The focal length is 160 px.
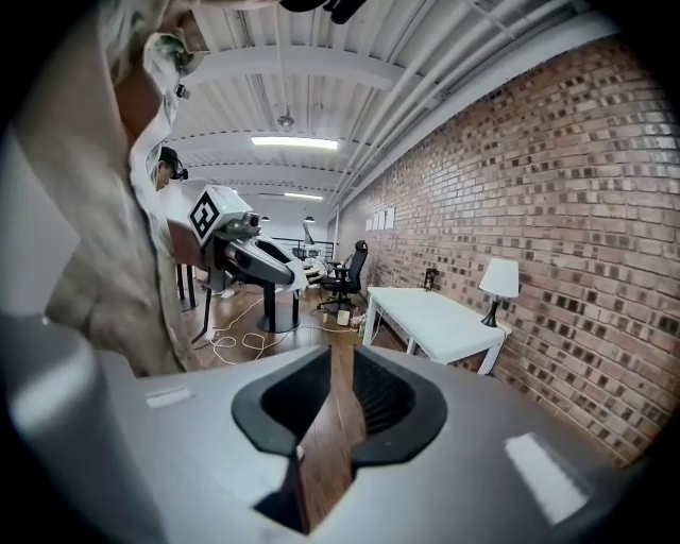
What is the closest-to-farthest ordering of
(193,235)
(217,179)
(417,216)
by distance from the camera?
(193,235) → (417,216) → (217,179)

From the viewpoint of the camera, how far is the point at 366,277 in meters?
3.08

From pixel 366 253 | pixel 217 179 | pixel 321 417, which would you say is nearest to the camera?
pixel 321 417

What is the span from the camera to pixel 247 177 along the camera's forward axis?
435.0 cm

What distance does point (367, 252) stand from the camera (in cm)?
226.5

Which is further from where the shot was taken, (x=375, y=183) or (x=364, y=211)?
(x=364, y=211)

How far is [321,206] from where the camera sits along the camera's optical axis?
17.292 feet

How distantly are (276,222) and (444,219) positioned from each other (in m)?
5.25

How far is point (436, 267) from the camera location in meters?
1.26

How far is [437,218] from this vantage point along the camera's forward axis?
4.133 feet

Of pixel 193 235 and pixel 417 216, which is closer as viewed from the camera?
pixel 193 235

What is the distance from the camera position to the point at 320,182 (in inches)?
186.60

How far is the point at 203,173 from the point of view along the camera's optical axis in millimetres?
3787

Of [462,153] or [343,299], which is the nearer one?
[462,153]

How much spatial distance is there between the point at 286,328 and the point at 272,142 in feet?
8.24

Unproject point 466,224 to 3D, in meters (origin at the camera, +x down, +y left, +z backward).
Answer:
(-0.315, -0.885, -0.947)

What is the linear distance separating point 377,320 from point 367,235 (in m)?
1.73

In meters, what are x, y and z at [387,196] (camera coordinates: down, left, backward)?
(-1.140, -0.706, -2.322)

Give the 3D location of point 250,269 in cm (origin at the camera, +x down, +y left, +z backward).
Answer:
(0.0, 12.4, -20.0)

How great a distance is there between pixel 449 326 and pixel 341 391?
2.989 feet

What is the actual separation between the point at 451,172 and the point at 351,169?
2512mm

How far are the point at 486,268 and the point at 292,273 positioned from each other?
43.90 inches

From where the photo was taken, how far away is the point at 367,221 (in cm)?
322.4
